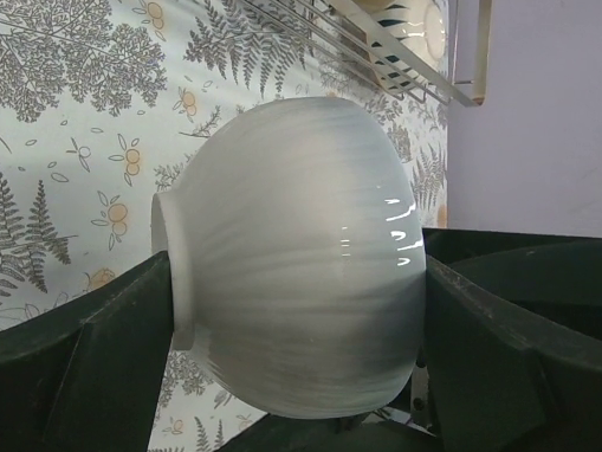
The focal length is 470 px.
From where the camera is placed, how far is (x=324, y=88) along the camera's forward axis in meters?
0.453

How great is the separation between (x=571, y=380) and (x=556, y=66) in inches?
28.69

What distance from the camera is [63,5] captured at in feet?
0.809

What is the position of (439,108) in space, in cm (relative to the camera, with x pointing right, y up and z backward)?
(21.1, 17.9, -70.0)

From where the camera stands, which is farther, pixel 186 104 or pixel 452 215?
pixel 452 215

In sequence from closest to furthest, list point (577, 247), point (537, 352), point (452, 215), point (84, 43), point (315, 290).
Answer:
point (537, 352) < point (315, 290) < point (577, 247) < point (84, 43) < point (452, 215)

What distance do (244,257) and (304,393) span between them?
4.5 centimetres

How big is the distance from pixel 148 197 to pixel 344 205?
209 mm

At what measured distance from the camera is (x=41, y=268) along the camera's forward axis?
0.251 meters

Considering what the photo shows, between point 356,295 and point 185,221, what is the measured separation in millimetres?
56

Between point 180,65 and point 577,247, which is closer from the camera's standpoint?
point 577,247

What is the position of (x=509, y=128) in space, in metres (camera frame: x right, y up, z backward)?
(0.321, 0.151, -0.708)

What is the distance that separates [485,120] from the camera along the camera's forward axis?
2.382ft

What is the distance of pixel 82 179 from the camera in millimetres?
265

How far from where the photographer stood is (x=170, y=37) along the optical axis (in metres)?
0.304

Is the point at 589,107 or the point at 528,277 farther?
the point at 589,107

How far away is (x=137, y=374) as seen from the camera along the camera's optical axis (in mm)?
112

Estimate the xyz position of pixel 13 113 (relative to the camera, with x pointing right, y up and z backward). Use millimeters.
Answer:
(-147, 58, -232)

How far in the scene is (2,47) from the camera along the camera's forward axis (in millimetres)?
225

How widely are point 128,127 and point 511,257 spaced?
231 millimetres

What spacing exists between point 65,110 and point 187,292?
173 mm

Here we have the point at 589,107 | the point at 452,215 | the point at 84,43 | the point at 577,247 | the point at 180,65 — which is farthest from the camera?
the point at 452,215

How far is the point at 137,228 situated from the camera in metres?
0.297
